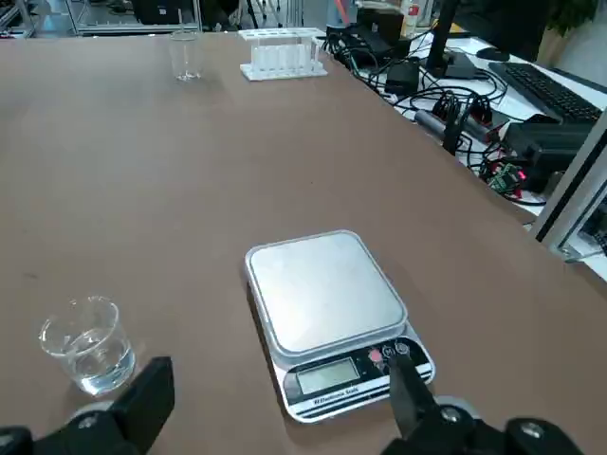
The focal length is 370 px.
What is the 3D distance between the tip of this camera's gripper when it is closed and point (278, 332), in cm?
19.8

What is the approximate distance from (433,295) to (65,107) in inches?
31.46

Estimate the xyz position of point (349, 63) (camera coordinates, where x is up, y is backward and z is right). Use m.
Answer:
(0.473, -1.040, 0.127)

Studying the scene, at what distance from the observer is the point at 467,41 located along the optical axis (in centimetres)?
141.4

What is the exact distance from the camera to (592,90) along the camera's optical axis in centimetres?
106.8

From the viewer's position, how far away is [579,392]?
36.1 centimetres

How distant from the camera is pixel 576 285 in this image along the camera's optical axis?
469 mm

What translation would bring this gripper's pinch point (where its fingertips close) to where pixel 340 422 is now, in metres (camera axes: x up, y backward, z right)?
(-0.117, -0.169, 0.040)

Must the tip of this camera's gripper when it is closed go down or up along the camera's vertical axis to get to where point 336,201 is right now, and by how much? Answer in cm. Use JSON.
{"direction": "up", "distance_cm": 9.8}

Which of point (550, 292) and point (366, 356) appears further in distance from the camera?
point (550, 292)

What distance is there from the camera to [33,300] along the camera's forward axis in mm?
400

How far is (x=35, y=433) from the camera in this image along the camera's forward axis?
11.98 inches

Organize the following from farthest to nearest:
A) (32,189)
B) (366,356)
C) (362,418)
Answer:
(32,189) → (366,356) → (362,418)

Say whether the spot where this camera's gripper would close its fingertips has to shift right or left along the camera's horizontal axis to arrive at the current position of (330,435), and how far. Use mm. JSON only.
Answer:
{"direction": "right", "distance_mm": 31}

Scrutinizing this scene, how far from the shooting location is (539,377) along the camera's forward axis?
369 mm

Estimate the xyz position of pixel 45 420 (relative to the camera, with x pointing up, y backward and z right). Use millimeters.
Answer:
(-164, -312, -221)

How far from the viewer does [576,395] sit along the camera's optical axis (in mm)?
358

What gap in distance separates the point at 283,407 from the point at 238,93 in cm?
73.5

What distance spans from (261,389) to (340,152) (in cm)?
46.6

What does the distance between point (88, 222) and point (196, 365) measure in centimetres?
27.8

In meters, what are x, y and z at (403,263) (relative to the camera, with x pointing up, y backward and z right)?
(-0.044, -0.479, 0.129)

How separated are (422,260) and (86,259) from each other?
1.398 ft

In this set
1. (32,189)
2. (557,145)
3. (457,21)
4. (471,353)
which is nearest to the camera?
(471,353)

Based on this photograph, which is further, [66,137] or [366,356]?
[66,137]

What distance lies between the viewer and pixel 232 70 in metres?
0.98

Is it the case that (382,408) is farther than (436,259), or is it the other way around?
(436,259)

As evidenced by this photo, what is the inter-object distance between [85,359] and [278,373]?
6.32 inches
